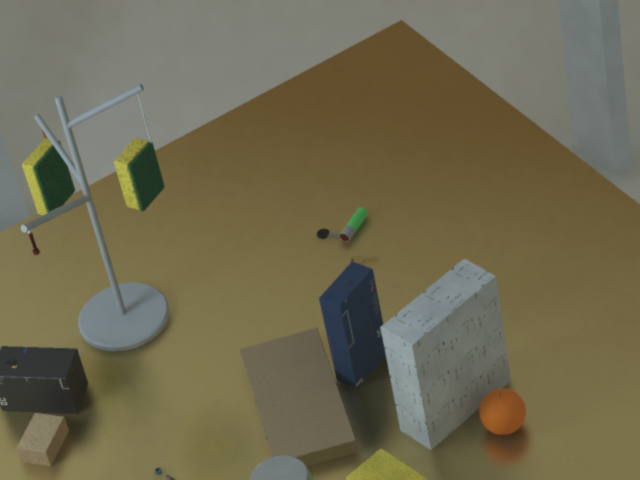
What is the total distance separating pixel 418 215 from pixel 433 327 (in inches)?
20.53

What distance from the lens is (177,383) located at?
3407mm

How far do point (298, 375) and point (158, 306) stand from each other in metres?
0.298

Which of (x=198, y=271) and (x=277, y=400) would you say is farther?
(x=198, y=271)

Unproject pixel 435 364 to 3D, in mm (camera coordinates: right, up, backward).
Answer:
(161, -173, -3145)

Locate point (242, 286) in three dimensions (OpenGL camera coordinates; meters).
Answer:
(-0.122, -0.073, -3.543)

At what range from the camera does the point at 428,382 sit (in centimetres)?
315.1

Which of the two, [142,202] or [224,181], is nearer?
[142,202]

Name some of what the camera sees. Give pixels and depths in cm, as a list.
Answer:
- box (446,353): 315.3 cm

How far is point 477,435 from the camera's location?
10.616 ft

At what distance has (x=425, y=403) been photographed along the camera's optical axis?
3.168 meters

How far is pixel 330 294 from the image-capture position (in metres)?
3.245

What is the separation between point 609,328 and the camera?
10.996 feet

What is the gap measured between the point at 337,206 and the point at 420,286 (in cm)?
24.5

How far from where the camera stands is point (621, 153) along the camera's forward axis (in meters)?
4.519

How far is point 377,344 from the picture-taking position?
3.352 m

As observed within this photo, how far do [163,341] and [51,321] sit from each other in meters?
0.197
